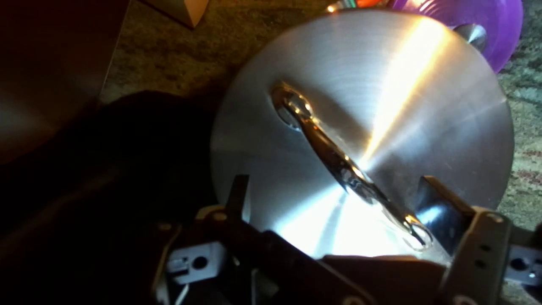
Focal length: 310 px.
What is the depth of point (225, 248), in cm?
10.7
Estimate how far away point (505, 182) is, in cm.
19.0
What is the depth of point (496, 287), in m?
0.074
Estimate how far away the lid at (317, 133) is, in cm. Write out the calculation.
Actual span ≈ 17.8 cm
Edges: (212, 136), (512, 129)
Apparent span = √((512 - 212)² + (136 - 129)²) = 300 px
Distance from the camera = focal length · actual span / apparent span = 310 · 17.8 / 300 = 18.4 cm
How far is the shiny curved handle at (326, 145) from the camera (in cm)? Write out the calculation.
Actual span ≈ 12.1 cm
Edges: (274, 88), (407, 233)
Apparent span = √((407 - 274)² + (233 - 88)²) = 197 px
Distance from the camera = focal length · actual span / apparent span = 310 · 12.1 / 197 = 19.0 cm
